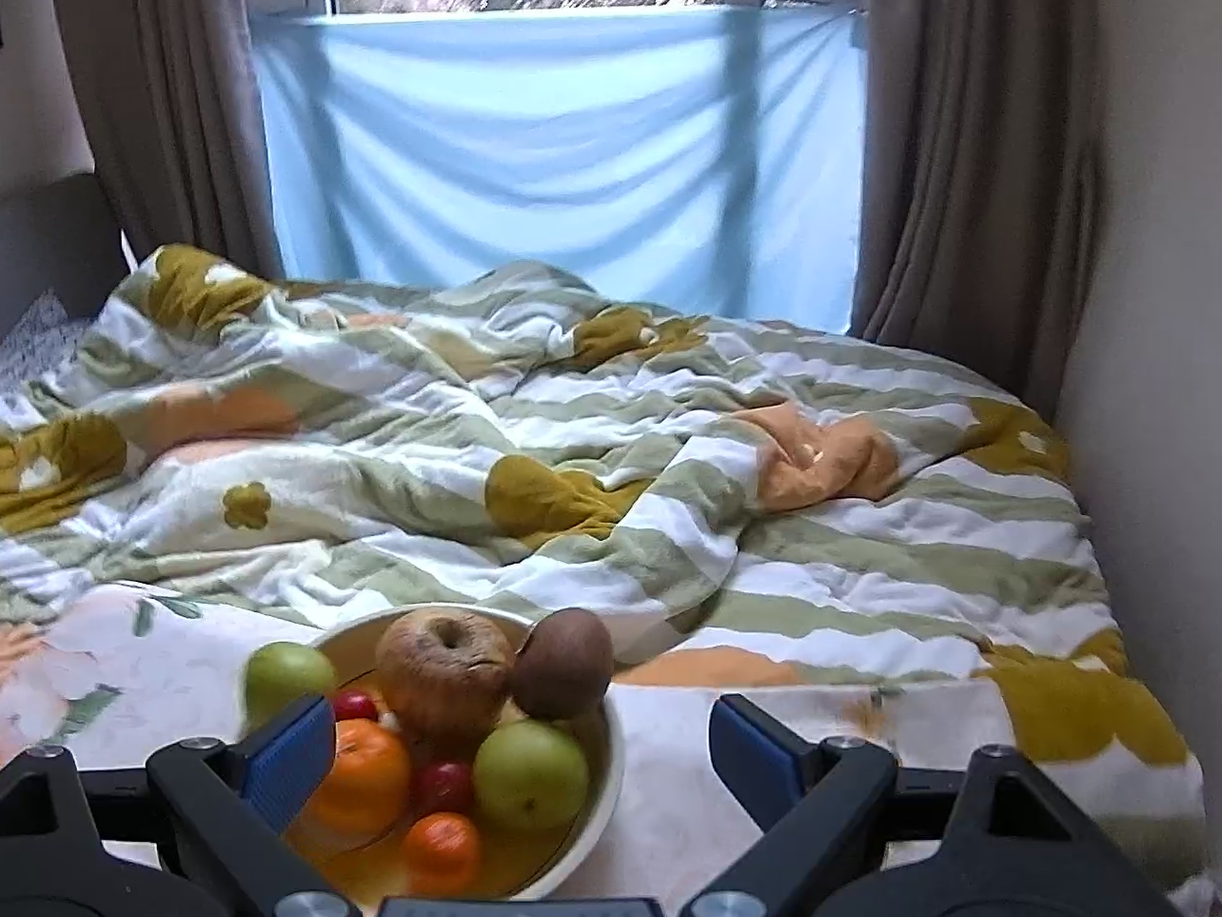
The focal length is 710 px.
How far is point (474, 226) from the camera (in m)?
1.431
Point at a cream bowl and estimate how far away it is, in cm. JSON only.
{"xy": [608, 770], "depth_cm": 31.8}
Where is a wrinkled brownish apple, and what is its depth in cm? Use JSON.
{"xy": [446, 670], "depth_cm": 32.9}
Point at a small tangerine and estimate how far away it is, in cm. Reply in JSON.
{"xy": [443, 840], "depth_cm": 28.8}
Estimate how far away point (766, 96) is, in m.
1.103
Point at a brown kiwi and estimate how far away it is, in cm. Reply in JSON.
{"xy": [562, 664], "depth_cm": 32.5}
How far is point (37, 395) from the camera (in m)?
0.980
